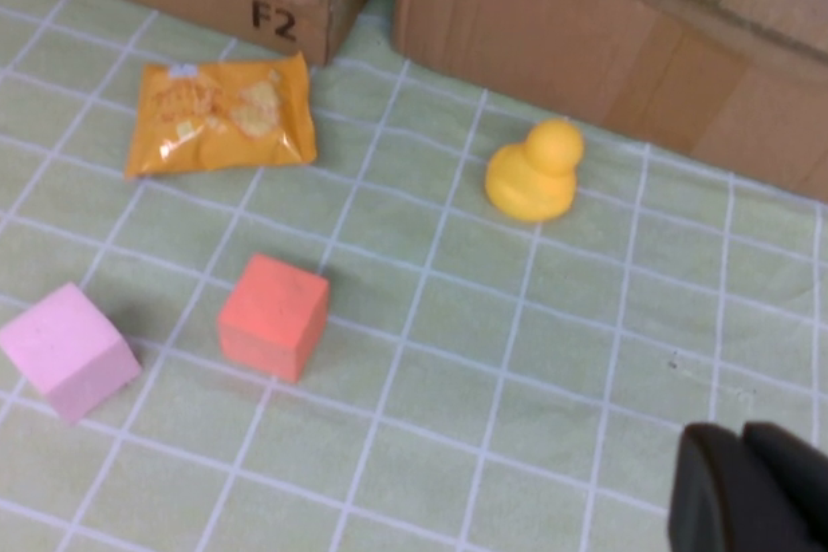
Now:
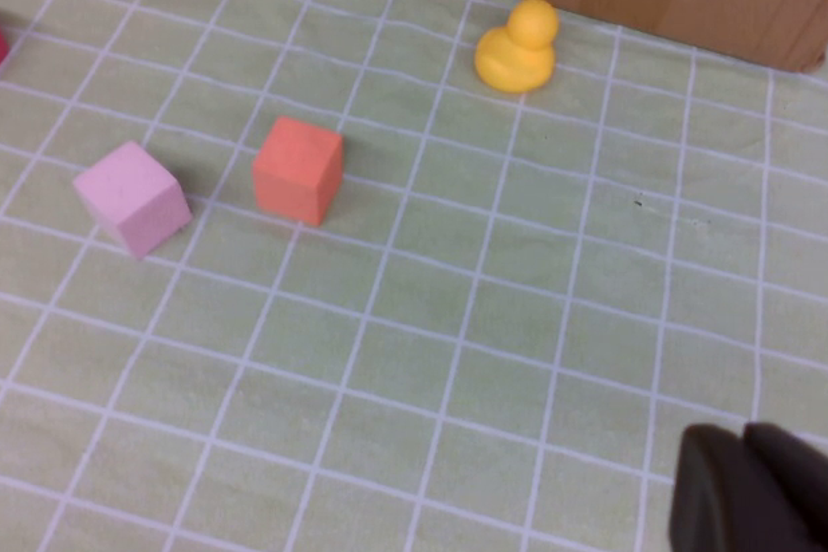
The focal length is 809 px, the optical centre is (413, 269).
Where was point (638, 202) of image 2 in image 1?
[672, 364]
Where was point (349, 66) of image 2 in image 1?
[340, 181]
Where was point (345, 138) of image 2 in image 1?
[331, 273]
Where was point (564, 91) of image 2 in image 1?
[586, 221]
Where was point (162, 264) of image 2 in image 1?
[100, 431]
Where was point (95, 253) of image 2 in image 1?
[20, 414]
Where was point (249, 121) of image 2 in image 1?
[220, 245]
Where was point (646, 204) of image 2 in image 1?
[681, 366]
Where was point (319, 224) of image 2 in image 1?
[296, 380]
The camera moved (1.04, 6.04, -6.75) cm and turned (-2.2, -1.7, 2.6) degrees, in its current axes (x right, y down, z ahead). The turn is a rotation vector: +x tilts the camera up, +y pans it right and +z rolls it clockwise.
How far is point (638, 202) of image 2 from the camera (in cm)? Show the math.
In image 1: (672, 364)
Lens distortion: small
Without the rotation = (672, 364) rotated by (2.2, 1.7, -2.6) degrees = (701, 321)
Shift in y = 321 − 202 = 119 px
Pixels from centre = 321 − 269 = 52 px
Depth = (focal length × move down − pixels from centre × move ahead) / shift = (809 × 6.04 − 52 × (-6.75)) / 119 = (4886.36 − (-351)) / 119 = 5237.36 / 119 = 44.0 cm
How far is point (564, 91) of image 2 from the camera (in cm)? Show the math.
In image 1: (586, 221)
Lens distortion: small
Without the rotation = (586, 221) rotated by (2.2, 1.7, -2.6) degrees = (609, 181)
Shift in y = 181 − 91 = 90 px
Pixels from centre = 181 − 269 = -88 px
Depth = (focal length × move down − pixels from centre × move ahead) / shift = (809 × 6.04 − (-88) × (-6.75)) / 90 = (4886.36 − 594) / 90 = 4292.36 / 90 = 47.7 cm
